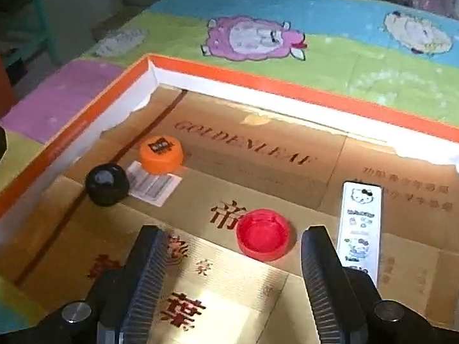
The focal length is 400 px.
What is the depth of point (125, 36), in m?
0.455
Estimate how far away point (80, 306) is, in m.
0.078
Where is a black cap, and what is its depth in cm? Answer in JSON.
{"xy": [108, 183], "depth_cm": 25.1}
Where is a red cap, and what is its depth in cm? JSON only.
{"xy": [264, 233], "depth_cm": 22.6}
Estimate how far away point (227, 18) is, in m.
0.477
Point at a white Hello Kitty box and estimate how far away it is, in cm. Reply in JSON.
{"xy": [360, 224], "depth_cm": 22.2}
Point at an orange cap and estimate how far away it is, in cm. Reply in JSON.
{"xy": [161, 153], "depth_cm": 27.0}
